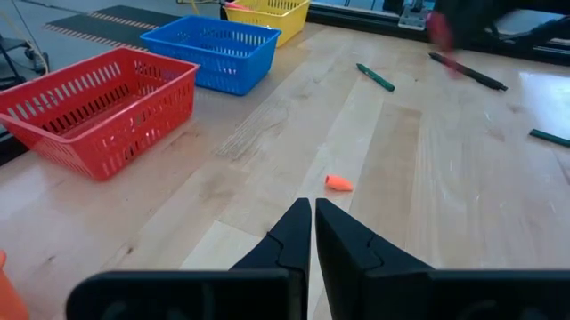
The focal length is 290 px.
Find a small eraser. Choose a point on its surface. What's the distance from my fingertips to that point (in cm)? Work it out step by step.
Where the fingertips would meet: at (314, 213), depth ≈ 11.0 cm
Small eraser: at (338, 183), depth ≈ 25.3 cm
Ahead = object depth - fingertip depth = 25.3 - 11.0 = 14.3 cm
Right of the fingertips ≈ 3.5 cm
Down from the fingertips ≈ -0.1 cm
Total distance = √(ahead² + right² + down²) = √(14.3² + 3.5² + (-0.1)²) = 14.7 cm
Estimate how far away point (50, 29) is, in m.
2.828
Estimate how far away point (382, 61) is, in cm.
47.9
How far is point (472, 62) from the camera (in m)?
0.494
